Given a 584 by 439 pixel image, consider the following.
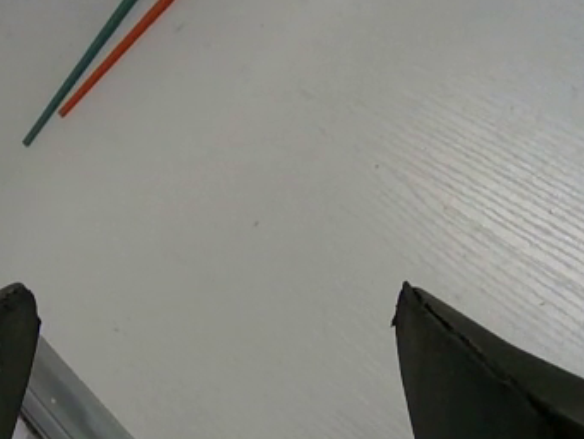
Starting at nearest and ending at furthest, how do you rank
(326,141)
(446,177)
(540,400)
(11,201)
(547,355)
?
1. (540,400)
2. (547,355)
3. (446,177)
4. (326,141)
5. (11,201)

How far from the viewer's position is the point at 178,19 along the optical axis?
1.396 ft

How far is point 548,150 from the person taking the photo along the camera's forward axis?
1.081 feet

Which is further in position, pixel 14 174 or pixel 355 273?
pixel 14 174

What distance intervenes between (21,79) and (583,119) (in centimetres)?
35.7

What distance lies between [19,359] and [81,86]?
0.334 meters

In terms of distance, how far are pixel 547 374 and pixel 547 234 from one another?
238mm

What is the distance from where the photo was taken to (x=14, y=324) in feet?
0.428

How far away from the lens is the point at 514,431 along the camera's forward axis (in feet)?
0.289

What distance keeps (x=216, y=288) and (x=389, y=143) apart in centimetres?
12.1

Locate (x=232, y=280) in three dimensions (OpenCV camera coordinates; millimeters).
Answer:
(-33, 33, 365)

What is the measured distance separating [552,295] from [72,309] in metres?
0.264

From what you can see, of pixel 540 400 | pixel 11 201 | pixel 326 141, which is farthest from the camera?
pixel 11 201

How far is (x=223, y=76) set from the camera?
0.403 meters

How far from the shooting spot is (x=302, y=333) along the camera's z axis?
0.345 meters

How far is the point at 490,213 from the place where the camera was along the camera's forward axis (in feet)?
1.084

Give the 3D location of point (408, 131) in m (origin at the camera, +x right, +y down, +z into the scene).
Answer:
(0.060, -0.046, 0.355)

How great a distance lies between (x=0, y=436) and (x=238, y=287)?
0.241 meters

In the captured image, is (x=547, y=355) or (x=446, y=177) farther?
(x=446, y=177)

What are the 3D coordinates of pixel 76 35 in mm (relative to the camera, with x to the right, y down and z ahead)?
(-149, -127, 452)

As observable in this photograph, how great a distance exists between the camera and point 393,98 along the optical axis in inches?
14.29

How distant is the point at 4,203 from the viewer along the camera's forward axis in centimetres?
43.6

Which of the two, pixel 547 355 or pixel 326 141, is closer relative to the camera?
pixel 547 355
